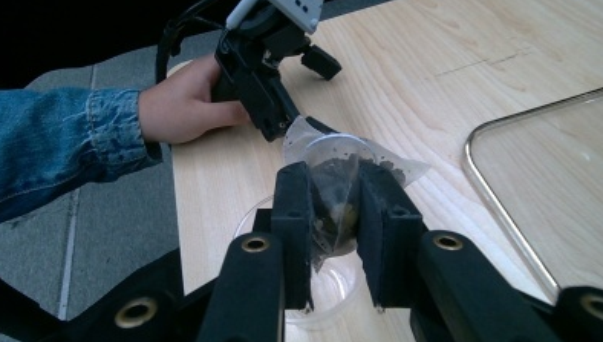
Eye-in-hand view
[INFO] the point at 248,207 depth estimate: 11.3in
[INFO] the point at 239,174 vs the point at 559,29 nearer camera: The point at 239,174
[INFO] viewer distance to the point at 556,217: 9.9in
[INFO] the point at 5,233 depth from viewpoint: 43.7in
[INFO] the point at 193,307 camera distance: 2.6in
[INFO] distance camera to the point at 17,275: 40.3in
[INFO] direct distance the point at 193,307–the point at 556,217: 11.1in
